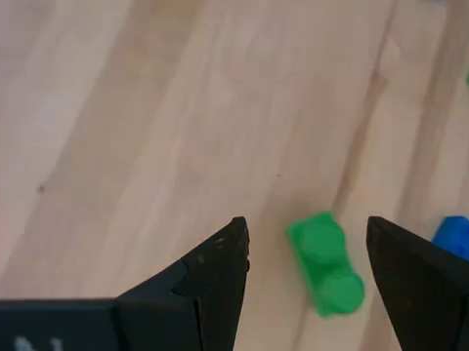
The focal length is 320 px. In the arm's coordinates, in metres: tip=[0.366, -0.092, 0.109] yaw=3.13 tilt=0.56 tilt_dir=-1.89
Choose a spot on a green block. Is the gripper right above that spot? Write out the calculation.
Green block: at (317, 238)
Where the gripper would land: (261, 236)
Error right in the image ≈ 0.029 m
Error up in the image ≈ -0.002 m
Image right, in the arm's axes = (cos(yaw), sin(yaw)) = (cos(3.13), sin(3.13)) = (-1.000, 0.012)
Image up, in the arm's axes = (-sin(yaw), cos(yaw)) = (-0.012, -1.000)
Move = error right × image right + error up × image up = 0.029 × (-1.000, 0.012) + (-0.002) × (-0.012, -1.000) = (-0.029, 0.002) m
Target = tip + move = (0.366, -0.092) + (-0.029, 0.002) = (0.337, -0.090) m
Distance to move = √((-0.029)² + 0.002²) = 0.029 m
Lined up (within 0.02 m)? 0.029 ≥ 0.02, so no
